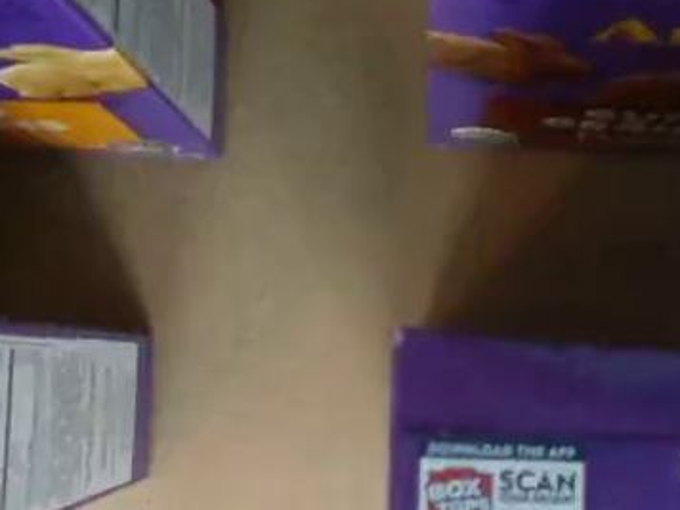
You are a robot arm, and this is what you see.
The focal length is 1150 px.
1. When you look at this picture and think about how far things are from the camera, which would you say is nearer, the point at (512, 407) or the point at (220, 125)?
The point at (512, 407)
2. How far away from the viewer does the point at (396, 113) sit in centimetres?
37.9 cm
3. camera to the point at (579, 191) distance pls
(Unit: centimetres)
37.3 cm
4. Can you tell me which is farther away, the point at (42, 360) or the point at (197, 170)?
The point at (197, 170)
